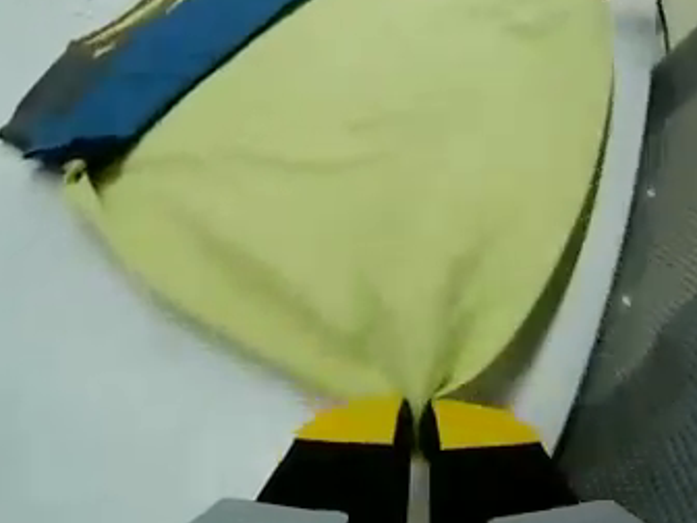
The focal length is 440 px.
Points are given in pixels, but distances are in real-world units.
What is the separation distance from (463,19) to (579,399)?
0.267 metres

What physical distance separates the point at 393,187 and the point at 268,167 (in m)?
0.067

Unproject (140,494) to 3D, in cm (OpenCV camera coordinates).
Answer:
(-8.7, 9.5, 14.5)

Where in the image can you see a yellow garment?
[374,160]

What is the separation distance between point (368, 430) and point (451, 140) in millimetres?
159

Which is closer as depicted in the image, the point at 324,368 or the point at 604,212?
the point at 324,368

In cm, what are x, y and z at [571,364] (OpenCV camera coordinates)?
(8.7, 4.4, 15.7)

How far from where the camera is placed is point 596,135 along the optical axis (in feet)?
0.675

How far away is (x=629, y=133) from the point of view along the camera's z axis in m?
0.214

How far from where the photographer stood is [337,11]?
11.86 inches

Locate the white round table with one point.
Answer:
[1,368]

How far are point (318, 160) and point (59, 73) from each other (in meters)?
0.287

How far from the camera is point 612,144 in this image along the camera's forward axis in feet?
0.694

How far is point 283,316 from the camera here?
0.566 ft

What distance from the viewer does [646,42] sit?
0.263 m

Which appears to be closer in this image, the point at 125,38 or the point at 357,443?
the point at 357,443

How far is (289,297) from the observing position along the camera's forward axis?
17.3 centimetres

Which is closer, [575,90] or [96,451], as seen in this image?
[96,451]

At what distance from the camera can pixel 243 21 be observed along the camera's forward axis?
30.3cm
